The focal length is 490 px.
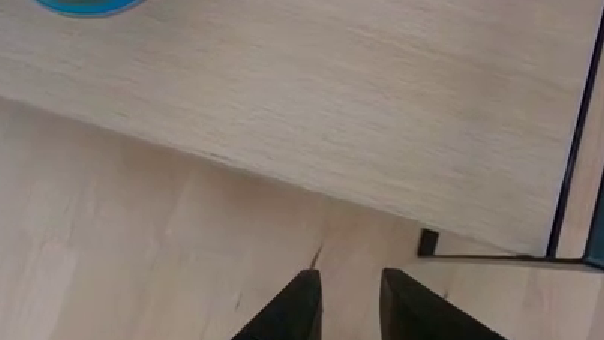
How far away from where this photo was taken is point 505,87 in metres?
0.185

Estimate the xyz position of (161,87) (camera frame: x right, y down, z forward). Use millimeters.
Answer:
(-53, -31, 183)

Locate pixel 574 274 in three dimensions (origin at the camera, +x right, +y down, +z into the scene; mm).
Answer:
(183, 70, 319)

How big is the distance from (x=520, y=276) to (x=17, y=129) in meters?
0.351

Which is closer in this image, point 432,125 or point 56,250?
point 432,125

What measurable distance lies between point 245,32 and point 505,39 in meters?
0.099

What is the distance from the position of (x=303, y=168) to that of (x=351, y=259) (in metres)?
0.153

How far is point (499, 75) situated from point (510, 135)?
0.077 ft

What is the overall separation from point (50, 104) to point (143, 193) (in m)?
0.146

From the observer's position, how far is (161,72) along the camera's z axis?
0.184 m

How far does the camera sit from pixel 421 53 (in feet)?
0.614

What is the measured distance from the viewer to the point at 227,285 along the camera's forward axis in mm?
312

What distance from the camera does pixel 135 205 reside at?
0.320 metres

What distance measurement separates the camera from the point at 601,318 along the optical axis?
31.5 cm

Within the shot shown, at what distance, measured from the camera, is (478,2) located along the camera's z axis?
0.627ft

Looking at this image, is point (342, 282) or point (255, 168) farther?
point (342, 282)

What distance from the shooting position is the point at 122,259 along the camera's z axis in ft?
1.028

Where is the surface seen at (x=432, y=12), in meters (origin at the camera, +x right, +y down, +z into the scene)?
(0.050, -0.060, 0.190)

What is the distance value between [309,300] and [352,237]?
236mm

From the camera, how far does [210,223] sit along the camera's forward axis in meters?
0.319
